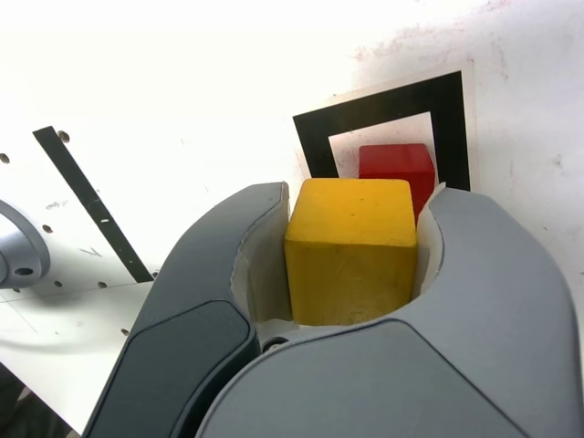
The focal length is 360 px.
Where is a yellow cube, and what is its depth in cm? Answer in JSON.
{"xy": [351, 251], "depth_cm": 10.6}
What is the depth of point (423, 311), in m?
0.065
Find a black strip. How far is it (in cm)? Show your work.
Position in the image: (92, 203)
Edge pixels: (42, 129), (147, 281)
Apparent size = sqrt((147 - 42)^2 + (281 - 129)^2) = 185 px
Actual size: about 14.9 cm
Depth = focal length * actual size / apparent size = 360 * 14.9 / 185 = 29.0 cm
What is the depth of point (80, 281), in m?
0.342
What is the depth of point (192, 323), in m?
0.073
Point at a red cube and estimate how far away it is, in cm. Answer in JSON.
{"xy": [394, 166], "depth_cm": 19.4}
